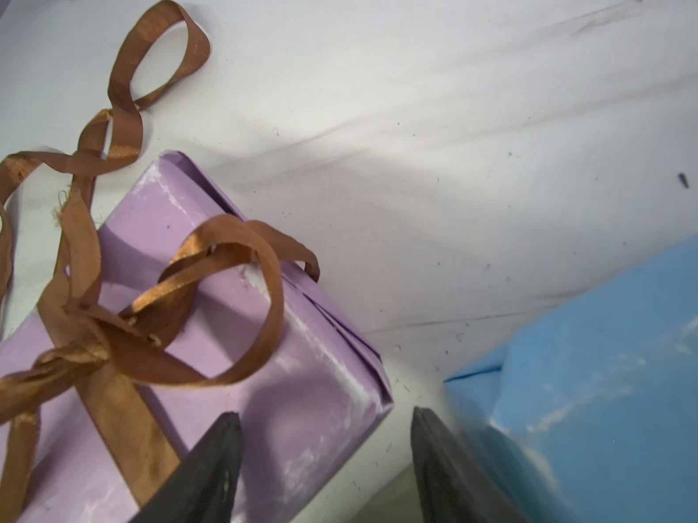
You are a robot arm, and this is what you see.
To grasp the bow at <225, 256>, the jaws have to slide left.
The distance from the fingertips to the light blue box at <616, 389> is 7.8 cm.
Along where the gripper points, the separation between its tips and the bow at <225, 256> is 2.9 cm.
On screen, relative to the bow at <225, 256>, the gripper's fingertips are lower.
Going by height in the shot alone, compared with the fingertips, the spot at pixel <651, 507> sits lower.
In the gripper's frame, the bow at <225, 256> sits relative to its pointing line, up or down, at 4.3 cm up.
